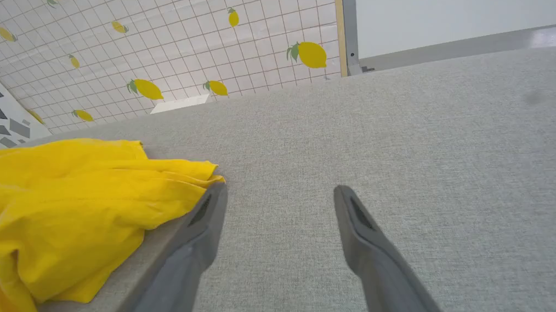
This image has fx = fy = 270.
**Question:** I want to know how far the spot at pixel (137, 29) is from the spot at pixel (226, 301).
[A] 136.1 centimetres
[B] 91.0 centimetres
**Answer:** [B] 91.0 centimetres

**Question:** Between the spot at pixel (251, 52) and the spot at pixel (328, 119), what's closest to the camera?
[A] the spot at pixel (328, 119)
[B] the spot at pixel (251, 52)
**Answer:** [A] the spot at pixel (328, 119)

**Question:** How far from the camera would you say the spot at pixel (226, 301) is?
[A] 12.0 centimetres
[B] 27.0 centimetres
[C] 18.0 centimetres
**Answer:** [C] 18.0 centimetres

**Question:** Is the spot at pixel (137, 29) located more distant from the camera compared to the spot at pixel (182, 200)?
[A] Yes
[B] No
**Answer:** [A] Yes

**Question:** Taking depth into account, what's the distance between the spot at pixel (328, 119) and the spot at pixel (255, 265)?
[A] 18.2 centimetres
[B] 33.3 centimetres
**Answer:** [A] 18.2 centimetres

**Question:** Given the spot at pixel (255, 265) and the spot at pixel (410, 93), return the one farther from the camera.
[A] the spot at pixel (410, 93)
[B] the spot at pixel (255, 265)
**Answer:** [A] the spot at pixel (410, 93)

